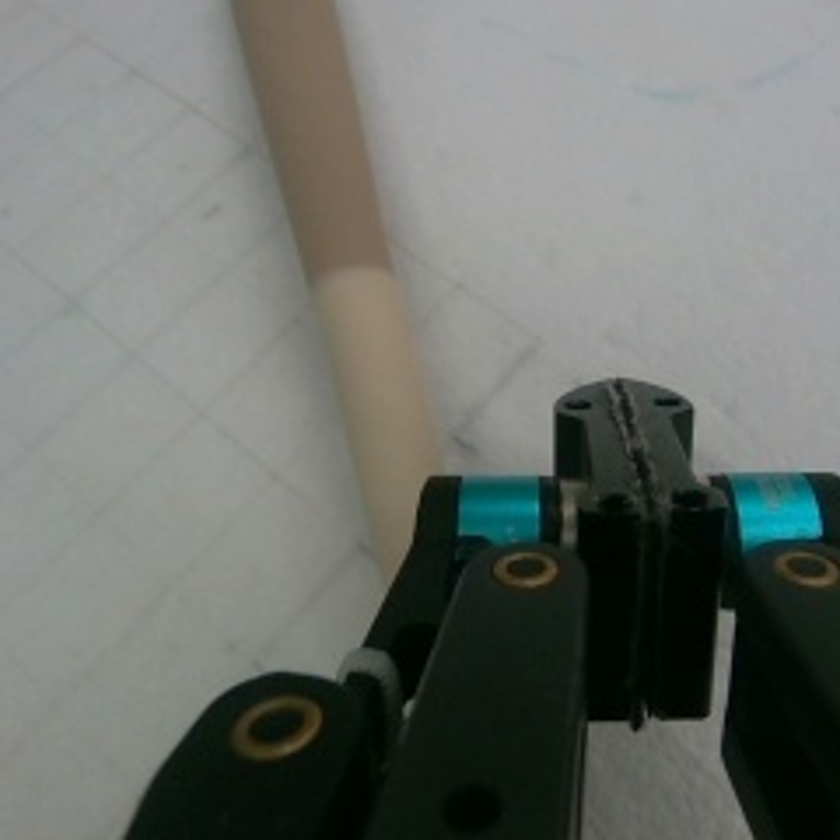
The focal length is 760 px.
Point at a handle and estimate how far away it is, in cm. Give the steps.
Location: (341, 246)
Opposite edges: (312, 288), (390, 268)
Span in pixels = √((390 - 312)² + (288 - 268)²) = 81 px
Actual span ≈ 1.5 cm
Depth = focal length · actual span / span in pixels = 760 · 1.5 / 81 = 14.1 cm
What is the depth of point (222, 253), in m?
0.146
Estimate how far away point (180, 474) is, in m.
0.127
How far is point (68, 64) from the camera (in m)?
0.170
